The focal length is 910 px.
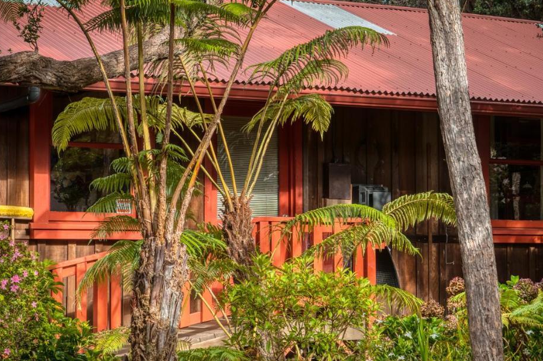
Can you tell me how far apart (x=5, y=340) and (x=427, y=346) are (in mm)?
3669

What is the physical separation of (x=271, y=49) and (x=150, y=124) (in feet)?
10.9

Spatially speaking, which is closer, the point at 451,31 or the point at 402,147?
the point at 451,31

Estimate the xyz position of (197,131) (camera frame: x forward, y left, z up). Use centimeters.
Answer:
(1142, 93, 61)

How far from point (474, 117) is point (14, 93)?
20.0 feet

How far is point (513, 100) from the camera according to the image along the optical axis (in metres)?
11.5

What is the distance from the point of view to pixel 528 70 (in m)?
13.2

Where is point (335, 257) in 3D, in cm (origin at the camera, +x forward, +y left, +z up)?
(939, -66, -80)

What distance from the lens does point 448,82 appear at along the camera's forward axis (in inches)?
244

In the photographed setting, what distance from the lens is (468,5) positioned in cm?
2221

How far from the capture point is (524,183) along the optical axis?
13288mm

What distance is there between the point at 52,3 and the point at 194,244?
18.8ft

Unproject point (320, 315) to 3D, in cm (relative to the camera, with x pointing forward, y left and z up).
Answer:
(700, -37, -103)

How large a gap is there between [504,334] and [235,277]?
245cm

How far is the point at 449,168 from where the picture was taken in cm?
622

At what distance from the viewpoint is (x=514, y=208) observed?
43.3ft

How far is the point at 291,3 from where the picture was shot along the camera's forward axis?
14273 millimetres

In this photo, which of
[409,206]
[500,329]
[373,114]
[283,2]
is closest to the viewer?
[500,329]

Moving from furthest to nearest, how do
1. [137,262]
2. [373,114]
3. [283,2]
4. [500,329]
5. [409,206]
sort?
[283,2], [373,114], [409,206], [137,262], [500,329]

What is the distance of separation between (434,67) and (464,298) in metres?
3.46

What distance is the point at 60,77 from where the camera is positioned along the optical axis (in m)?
8.04

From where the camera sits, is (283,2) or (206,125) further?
(283,2)

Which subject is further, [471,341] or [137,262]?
[137,262]
